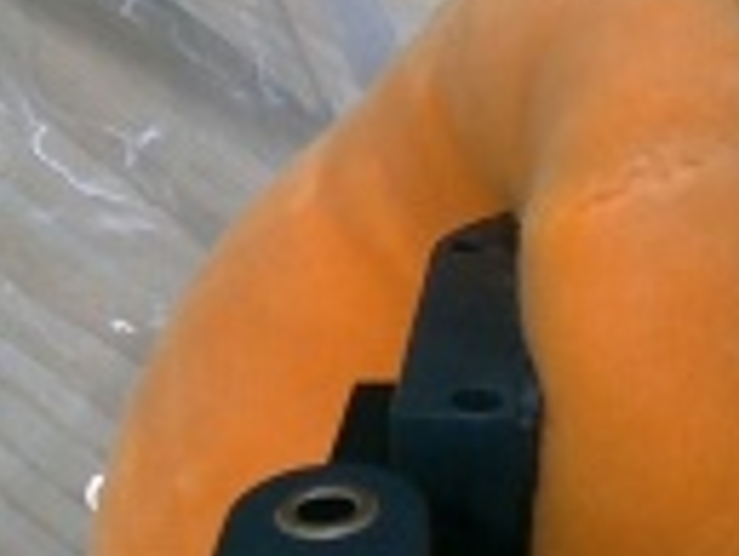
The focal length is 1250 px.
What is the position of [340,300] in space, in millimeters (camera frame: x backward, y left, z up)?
(-156, 3, -3)

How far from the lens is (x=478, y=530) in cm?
8.0

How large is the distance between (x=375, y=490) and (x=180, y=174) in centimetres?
26.9

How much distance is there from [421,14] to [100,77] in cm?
9.1

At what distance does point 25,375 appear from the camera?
0.312 meters

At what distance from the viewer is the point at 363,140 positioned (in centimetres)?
16.6

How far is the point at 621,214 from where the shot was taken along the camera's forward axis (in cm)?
8.3

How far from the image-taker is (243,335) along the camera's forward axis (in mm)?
163

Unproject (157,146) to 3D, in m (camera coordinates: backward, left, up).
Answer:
(-0.346, 0.055, 0.035)

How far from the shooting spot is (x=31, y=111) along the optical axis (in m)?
0.359

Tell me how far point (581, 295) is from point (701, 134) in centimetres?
1.5

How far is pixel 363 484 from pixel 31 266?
10.45 inches

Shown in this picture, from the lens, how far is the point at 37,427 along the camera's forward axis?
11.99 inches

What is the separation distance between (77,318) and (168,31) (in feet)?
0.311

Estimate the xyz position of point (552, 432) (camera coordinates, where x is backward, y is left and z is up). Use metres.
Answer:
(-0.080, -0.012, -0.010)

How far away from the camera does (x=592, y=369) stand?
7.9cm

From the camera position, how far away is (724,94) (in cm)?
8.9
